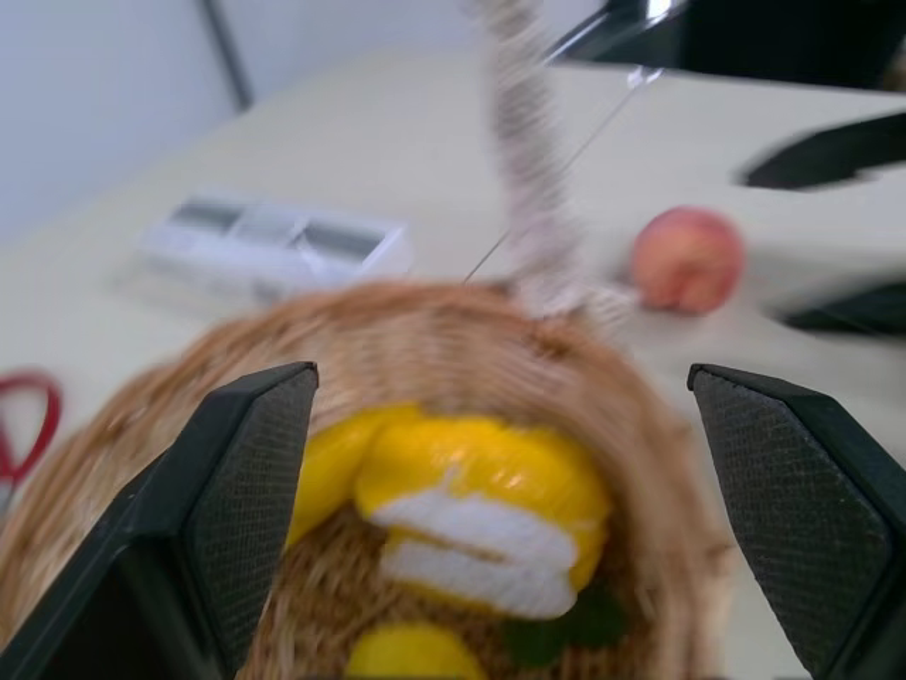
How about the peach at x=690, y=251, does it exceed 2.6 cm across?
Yes.
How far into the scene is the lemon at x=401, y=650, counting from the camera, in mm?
Roughly 166 mm.
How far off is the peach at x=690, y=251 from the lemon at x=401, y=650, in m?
Roughly 0.236 m.
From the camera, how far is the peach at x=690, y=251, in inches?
Roughly 11.6 in.
